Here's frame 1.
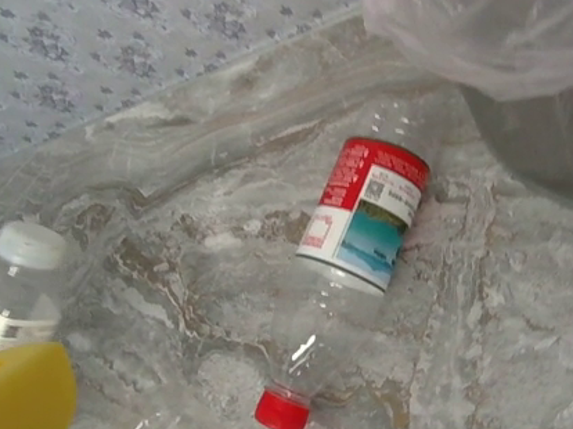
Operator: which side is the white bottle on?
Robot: Left.
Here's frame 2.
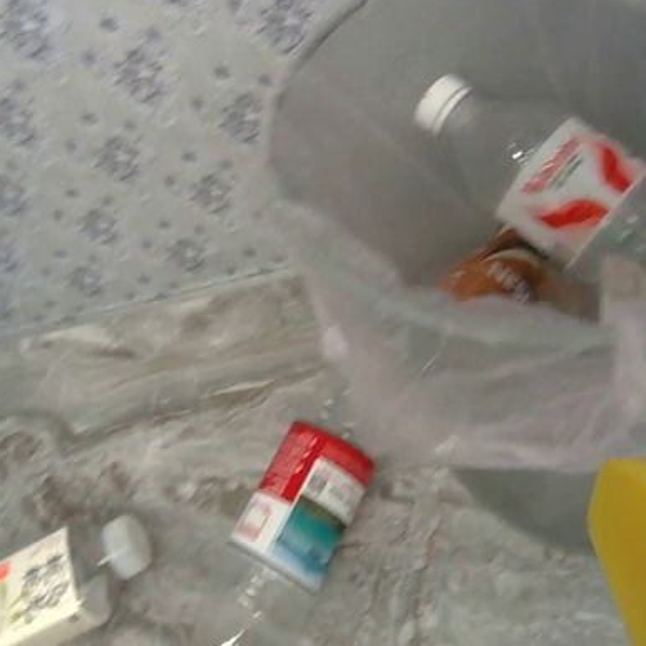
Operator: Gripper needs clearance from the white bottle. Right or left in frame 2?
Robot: Left.
